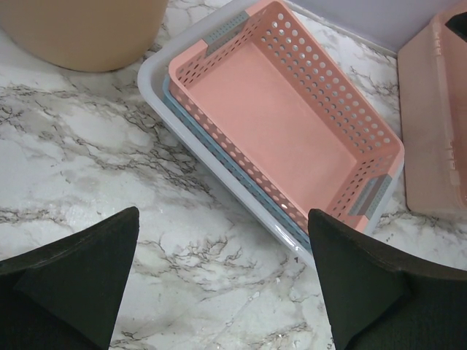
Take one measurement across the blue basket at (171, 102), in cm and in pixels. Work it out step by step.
Actual span ~ 25.3 cm
Edges: (162, 86), (307, 250)
Span in the image = sqrt((307 - 162)**2 + (250 - 86)**2) = 219 px
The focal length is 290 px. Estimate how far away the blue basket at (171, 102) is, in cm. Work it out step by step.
Depth = focal length * actual span / span in the image = 290 * 25.3 / 219 = 33.5 cm
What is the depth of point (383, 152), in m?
0.438
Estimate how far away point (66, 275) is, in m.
0.086
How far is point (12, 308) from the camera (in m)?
0.065
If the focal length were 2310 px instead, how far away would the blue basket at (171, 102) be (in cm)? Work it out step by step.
Depth = focal length * actual span / span in the image = 2310 * 25.3 / 219 = 266.9 cm
